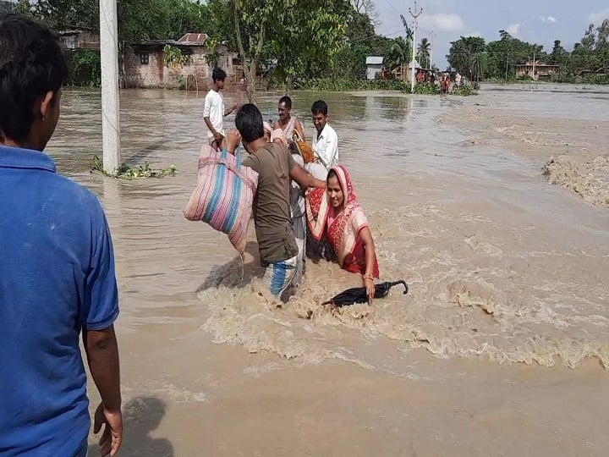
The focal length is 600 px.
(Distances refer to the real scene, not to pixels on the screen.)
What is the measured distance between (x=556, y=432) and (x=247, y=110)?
2684 millimetres

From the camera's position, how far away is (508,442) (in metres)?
3.06

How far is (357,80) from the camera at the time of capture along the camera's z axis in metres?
50.3

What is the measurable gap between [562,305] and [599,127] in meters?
17.7

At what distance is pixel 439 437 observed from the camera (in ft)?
10.2

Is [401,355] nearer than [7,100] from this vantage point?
No

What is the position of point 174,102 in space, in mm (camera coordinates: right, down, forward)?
(-5742, -5555, 26562)

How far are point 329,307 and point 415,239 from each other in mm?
2446

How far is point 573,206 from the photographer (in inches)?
347

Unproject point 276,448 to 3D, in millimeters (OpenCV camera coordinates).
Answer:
(-140, 1088, 2977)

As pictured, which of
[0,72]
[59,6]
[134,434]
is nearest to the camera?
[0,72]

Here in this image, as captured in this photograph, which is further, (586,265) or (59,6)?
(59,6)

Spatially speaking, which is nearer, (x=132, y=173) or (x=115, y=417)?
(x=115, y=417)

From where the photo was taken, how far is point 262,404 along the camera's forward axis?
3.36 metres

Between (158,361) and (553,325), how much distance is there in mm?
2886

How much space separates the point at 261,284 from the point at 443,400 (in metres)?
1.56

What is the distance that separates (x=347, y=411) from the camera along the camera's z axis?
130 inches

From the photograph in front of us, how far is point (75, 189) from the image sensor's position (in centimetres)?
146

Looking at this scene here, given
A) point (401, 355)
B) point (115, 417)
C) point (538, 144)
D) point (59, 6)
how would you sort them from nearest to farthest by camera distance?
point (115, 417) → point (401, 355) → point (538, 144) → point (59, 6)

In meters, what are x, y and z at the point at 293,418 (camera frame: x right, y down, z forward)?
(-0.06, 1.02, 3.22)

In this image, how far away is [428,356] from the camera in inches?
158

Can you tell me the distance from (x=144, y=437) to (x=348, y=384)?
1210mm

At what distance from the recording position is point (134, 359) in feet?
12.5
